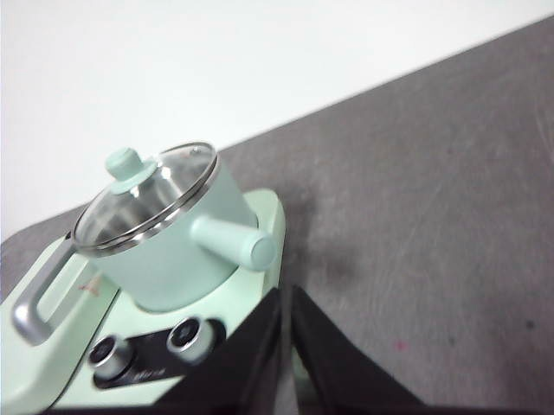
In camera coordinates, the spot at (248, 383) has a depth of 7.2 cm.
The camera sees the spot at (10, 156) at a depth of 86.9 cm.
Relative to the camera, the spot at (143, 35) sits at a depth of 68.8 cm.
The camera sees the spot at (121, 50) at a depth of 70.8 cm.
